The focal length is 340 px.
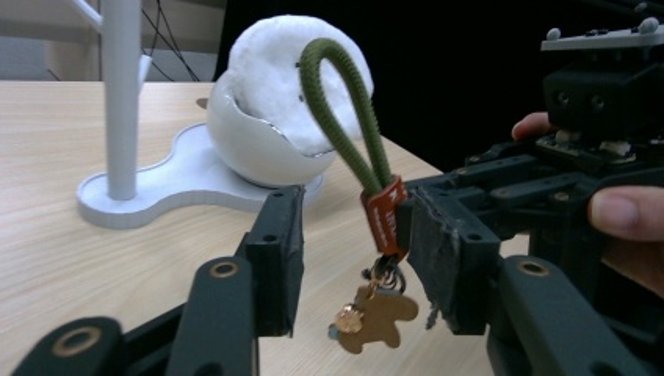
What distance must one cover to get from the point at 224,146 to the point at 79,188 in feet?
0.364

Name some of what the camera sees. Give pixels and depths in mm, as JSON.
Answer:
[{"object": "brown gingerbread charm", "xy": [378, 321], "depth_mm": 181}]

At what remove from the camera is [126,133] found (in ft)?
0.762

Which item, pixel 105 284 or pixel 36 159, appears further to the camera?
pixel 36 159

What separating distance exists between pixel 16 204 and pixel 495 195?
1.010 ft

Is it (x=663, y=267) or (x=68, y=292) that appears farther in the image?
(x=68, y=292)

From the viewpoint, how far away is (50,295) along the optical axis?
196mm

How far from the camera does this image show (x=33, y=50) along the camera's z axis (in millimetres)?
1727

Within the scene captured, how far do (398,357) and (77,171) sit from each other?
0.299 meters

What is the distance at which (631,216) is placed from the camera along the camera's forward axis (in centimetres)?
12.6

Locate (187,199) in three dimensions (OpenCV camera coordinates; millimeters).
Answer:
(-125, 10, 293)

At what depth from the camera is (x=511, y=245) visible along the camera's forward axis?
0.432 m

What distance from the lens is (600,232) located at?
5.40 inches

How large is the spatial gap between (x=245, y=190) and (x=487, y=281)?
27.2cm

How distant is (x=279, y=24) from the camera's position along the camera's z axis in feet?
0.947

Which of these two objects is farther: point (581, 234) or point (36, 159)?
point (36, 159)

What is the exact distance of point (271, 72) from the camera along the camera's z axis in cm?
28.8

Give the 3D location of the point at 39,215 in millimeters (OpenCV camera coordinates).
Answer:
(-206, 19, 237)
